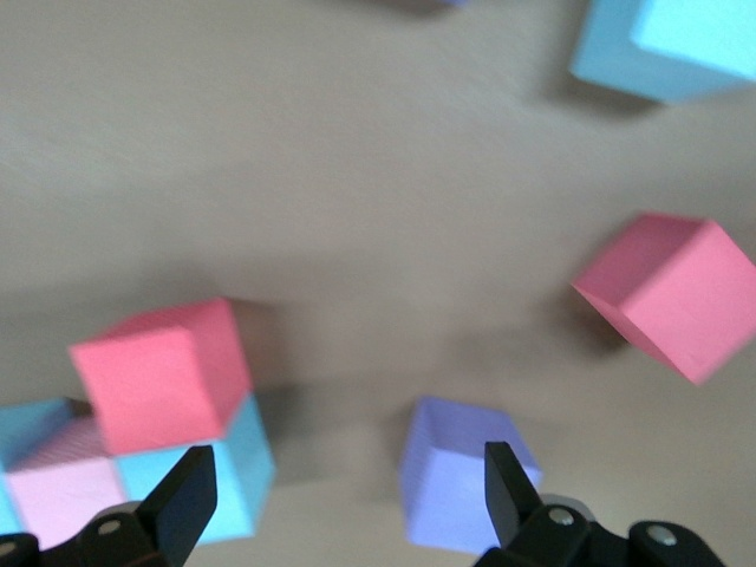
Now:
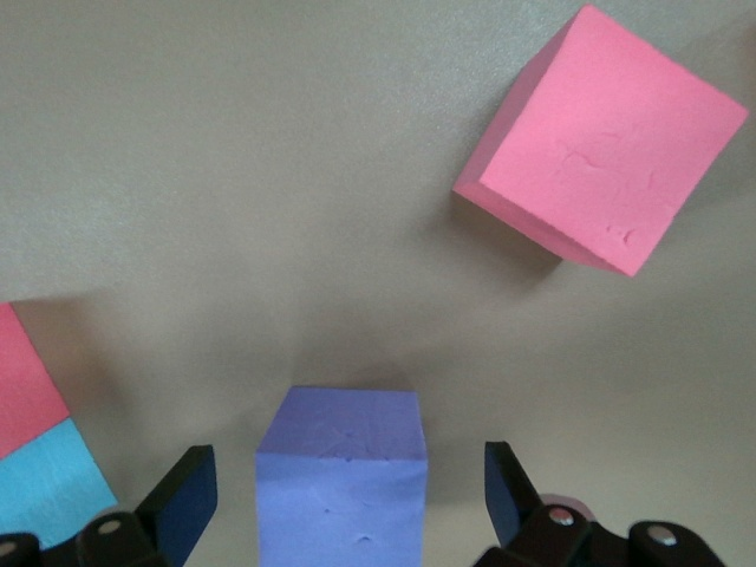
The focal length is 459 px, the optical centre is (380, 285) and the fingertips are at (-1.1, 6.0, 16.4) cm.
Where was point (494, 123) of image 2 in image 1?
[613, 250]
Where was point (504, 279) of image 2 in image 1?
[586, 347]
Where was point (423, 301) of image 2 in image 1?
[528, 353]
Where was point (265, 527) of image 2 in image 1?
[420, 495]
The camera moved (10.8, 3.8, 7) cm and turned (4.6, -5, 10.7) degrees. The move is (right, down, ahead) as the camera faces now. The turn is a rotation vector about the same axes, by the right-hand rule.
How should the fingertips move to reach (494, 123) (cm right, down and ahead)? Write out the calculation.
Match in image 1: (613, 250)
Lens distortion: small
Corrected for the turn = (613, 250) rotated by (-4.6, 5, -10.7) degrees = (656, 238)
Parallax in x = 656 - 494 = 162 px
Pixels from centre = 656 - 380 = 276 px
Depth = (focal length × move right - pixels from centre × move ahead) / parallax = (459 × 10.8 - 276 × 7) / 162 = (4957.2 - 1932) / 162 = 3025.2 / 162 = 18.7 cm
Right of the camera = (x - centre x) × depth / focal length = (494 - 380) × 18.7 / 459 = 4.6 cm
Down from the camera = (y - centre y) × depth / focal length = (123 - 285) × 18.7 / 459 = -6.6 cm
From the fingertips = (right, down, depth) - fingertips = (4.6, -6.6, 18.7) - (-1.1, 6.0, 16.4) = (5.7, -12.6, 2.3) cm
Is that point where the fingertips would close? no
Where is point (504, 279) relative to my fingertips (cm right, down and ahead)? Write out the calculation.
Match in image 1: (586, 347)
Lens distortion: small
Corrected for the turn = (586, 347) rotated by (-4.6, 5, -10.7) degrees = (651, 343)
Parallax in x = 651 - 504 = 147 px
Pixels from centre = 651 - 380 = 271 px
Depth = (focal length × move right - pixels from centre × move ahead) / parallax = (459 × 10.8 - 271 × 7) / 147 = (4957.2 - 1897) / 147 = 3060.2 / 147 = 20.8 cm
Right of the camera = (x - centre x) × depth / focal length = (504 - 380) × 20.8 / 459 = 5.6 cm
Down from the camera = (y - centre y) × depth / focal length = (279 - 285) × 20.8 / 459 = -0.3 cm
From the fingertips = (right, down, depth) - fingertips = (5.6, -0.3, 20.8) - (-1.1, 6.0, 16.4) = (6.7, -6.3, 4.4) cm
Is that point where the fingertips would close? no
